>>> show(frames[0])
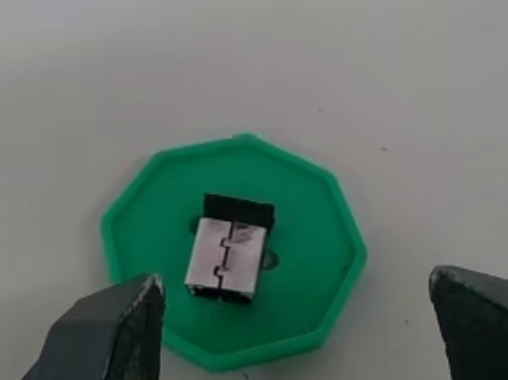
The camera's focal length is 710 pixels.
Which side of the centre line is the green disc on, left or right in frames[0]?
left
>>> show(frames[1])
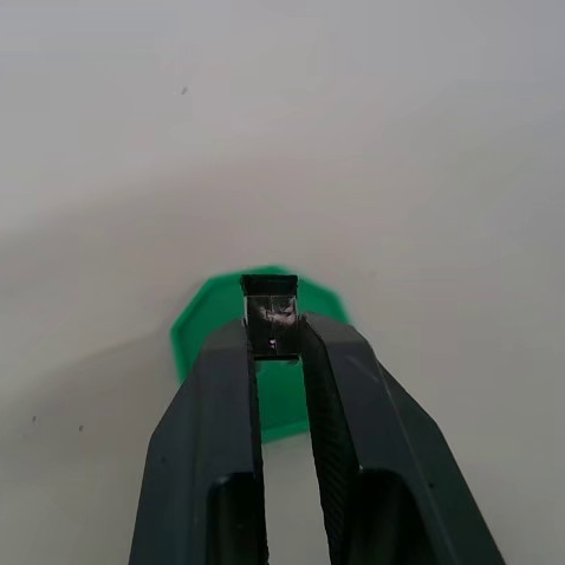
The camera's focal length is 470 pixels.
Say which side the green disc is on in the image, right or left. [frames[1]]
left
